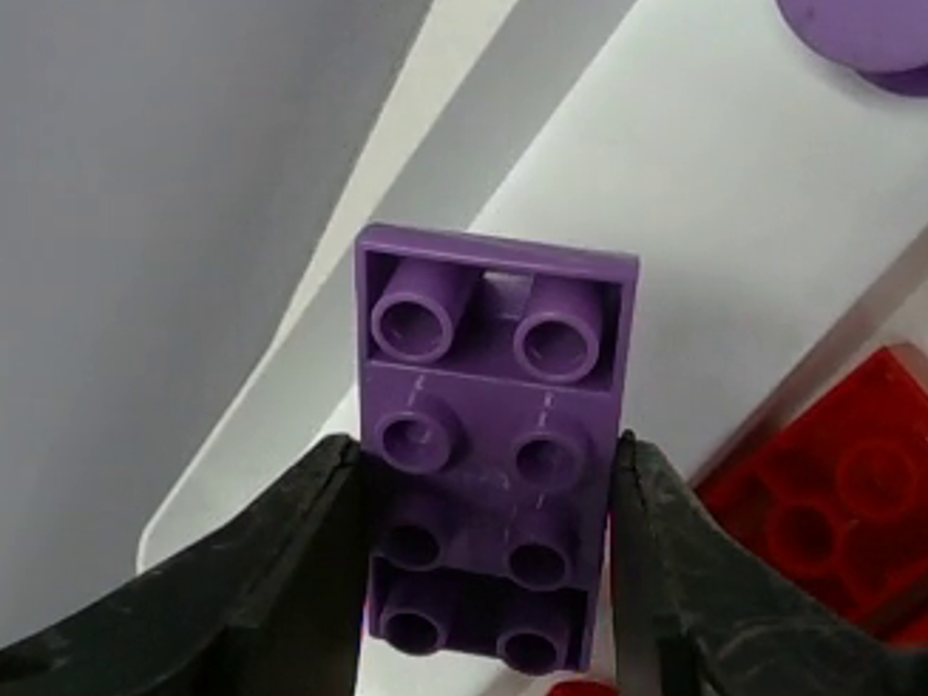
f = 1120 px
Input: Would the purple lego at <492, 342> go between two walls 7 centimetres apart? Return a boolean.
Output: true
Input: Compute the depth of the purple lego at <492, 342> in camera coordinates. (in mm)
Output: 132
